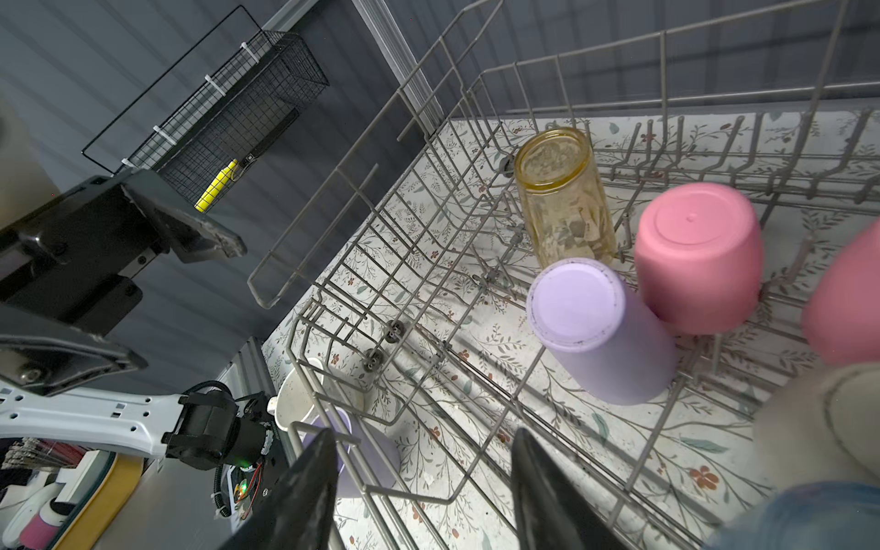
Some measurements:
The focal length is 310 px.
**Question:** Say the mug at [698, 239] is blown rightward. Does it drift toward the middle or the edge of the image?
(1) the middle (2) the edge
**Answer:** 2

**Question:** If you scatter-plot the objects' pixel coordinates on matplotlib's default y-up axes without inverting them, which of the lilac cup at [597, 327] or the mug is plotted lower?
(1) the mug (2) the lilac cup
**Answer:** 1

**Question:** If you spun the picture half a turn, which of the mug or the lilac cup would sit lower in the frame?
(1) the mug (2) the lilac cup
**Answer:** 1

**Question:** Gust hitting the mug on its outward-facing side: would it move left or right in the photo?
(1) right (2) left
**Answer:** 2

